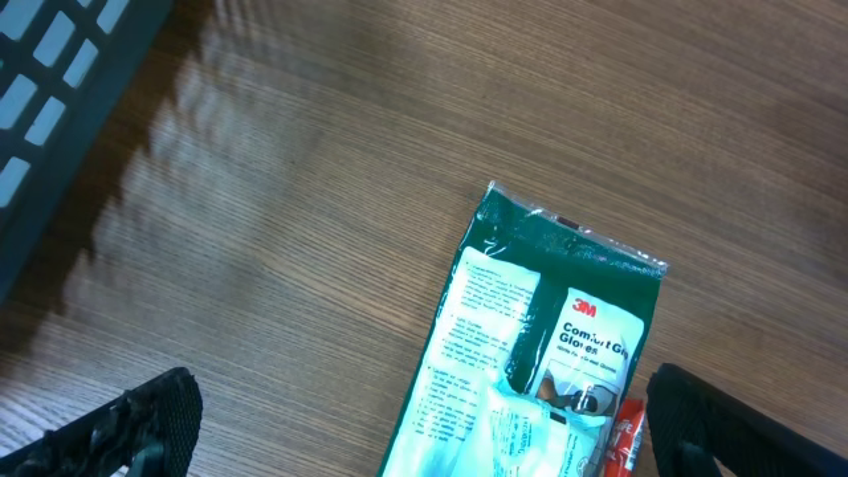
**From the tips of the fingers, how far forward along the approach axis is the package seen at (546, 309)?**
~15.2 cm

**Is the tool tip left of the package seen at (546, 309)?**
yes

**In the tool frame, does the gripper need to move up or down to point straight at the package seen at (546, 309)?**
down

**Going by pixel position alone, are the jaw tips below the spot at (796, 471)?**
no

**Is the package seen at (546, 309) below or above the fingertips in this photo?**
above

